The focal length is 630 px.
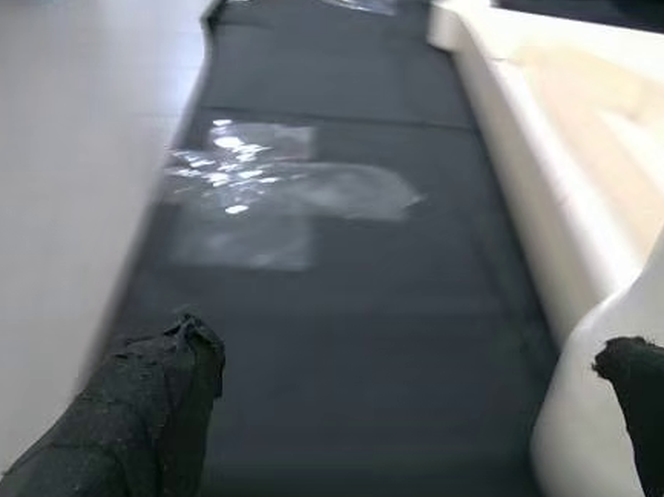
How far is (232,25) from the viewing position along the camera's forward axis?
0.53 m

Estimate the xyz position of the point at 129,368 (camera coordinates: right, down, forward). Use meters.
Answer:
(-0.026, 0.016, 0.082)

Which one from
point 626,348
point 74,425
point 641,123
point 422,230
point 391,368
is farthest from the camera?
point 641,123

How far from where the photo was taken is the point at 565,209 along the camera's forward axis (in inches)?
10.11

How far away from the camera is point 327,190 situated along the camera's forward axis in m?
0.32

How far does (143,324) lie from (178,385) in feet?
0.48

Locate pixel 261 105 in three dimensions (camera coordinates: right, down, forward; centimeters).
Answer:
(-4.2, -8.7, 39.2)

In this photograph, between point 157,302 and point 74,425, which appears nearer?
point 74,425

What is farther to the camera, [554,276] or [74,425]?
[554,276]

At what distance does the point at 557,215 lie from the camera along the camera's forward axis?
10.26 inches

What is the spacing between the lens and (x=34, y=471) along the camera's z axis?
0.207 ft

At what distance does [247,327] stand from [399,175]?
5.63 inches

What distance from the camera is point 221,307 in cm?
23.5

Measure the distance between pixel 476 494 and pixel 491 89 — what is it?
29.0cm

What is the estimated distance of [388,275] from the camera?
0.26 metres

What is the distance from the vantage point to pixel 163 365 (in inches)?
3.26

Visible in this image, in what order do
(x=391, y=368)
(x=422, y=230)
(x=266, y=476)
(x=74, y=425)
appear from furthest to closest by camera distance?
(x=422, y=230) → (x=391, y=368) → (x=266, y=476) → (x=74, y=425)

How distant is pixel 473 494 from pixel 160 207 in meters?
0.18

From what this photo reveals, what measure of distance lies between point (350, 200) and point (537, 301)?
10.5cm

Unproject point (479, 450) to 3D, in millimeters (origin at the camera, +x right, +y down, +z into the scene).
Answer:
(46, 63, 189)

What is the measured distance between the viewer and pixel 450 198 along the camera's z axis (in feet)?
1.04

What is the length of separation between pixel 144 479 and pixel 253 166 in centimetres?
26.8

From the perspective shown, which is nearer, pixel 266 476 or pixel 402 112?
pixel 266 476
